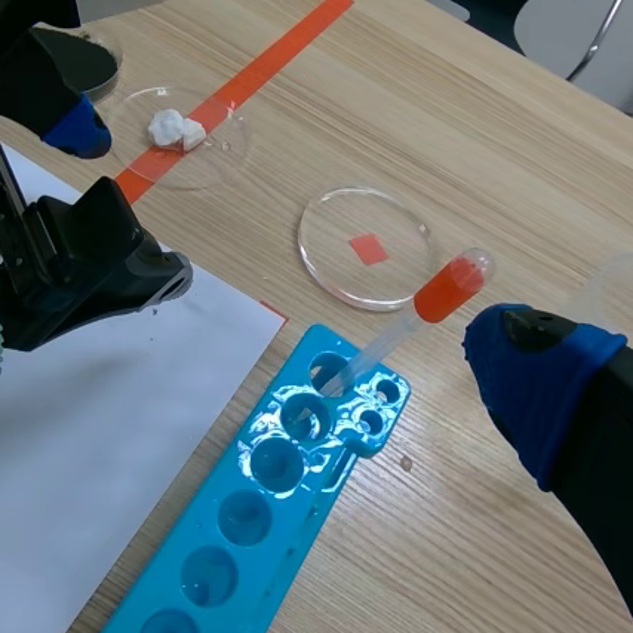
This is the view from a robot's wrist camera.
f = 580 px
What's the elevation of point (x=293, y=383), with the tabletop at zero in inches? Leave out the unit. 2.9
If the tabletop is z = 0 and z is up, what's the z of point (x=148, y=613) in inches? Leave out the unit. 2.3
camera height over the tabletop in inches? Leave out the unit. 11.1
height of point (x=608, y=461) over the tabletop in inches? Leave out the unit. 8.4
